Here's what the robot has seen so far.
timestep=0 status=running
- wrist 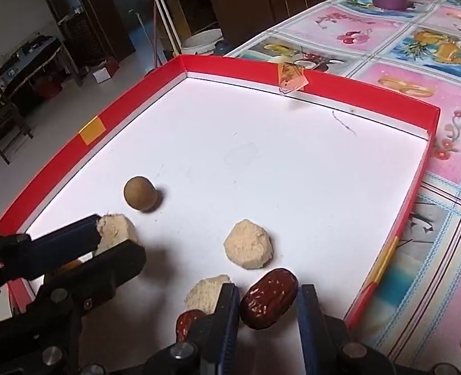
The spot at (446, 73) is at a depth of 22.9 centimeters.
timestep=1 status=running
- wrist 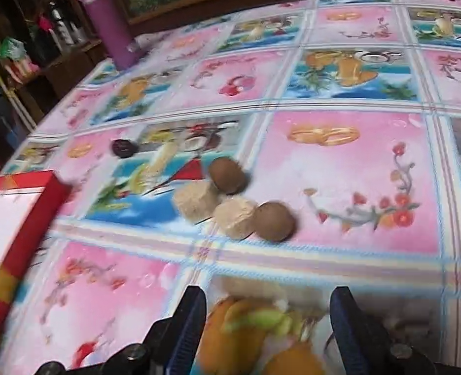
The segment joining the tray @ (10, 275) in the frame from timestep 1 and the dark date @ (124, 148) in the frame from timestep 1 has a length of 16.1 centimeters.
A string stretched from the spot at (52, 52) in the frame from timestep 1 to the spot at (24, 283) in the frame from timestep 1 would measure 177.9 centimeters.
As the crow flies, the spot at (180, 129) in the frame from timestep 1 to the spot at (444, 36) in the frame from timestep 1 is 35.6 centimeters.
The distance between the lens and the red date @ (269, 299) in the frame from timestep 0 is 11.1 centimeters.
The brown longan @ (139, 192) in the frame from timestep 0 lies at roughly 18.5 centimeters from the camera.
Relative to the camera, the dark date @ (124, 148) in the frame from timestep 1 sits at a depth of 28.1 centimeters.
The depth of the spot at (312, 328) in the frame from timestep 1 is 12.6 centimeters.
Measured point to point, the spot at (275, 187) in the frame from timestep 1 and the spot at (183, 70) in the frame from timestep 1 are 28.4 centimeters apart.
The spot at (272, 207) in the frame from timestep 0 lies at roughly 17.6 centimeters from the camera.
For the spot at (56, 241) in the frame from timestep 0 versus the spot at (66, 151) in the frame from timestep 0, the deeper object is the spot at (66, 151) in the frame from timestep 0.
